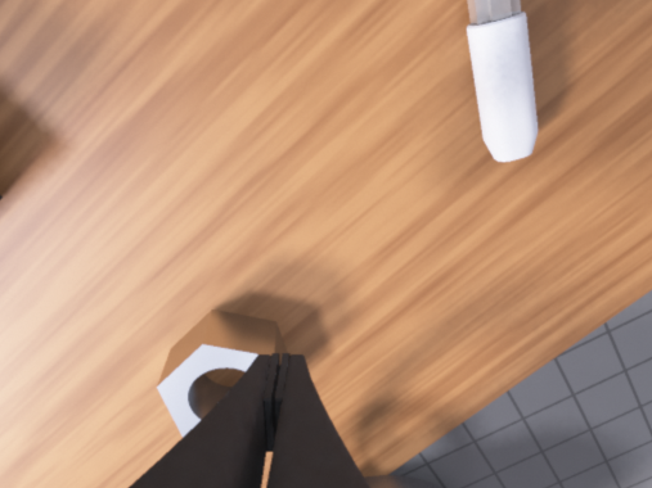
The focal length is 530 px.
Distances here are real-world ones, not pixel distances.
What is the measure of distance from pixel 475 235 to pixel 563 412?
0.093 metres

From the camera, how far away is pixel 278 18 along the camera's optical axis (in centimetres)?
14.5

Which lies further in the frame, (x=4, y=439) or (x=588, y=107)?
(x=4, y=439)

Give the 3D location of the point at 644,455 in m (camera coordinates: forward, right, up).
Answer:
(0.226, 0.137, -0.091)

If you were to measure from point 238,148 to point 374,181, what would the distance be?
43 millimetres

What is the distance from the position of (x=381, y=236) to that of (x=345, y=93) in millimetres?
48

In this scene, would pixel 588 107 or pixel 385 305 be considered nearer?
pixel 588 107

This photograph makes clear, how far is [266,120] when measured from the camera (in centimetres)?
15.6

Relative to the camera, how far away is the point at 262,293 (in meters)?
0.181

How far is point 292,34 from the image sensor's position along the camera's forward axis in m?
0.146

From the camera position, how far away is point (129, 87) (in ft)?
0.494

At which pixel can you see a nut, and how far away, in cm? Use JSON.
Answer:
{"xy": [207, 352], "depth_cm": 16.5}

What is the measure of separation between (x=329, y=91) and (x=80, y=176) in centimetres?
7.8

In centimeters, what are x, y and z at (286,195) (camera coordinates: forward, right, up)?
(16.6, -1.2, 1.5)

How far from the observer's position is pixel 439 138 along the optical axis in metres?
0.161

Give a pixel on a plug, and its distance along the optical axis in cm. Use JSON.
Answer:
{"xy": [500, 57], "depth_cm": 13.9}

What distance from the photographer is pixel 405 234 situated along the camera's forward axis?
6.85 inches

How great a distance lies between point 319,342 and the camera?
0.191 metres

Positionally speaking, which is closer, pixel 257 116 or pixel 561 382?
pixel 257 116
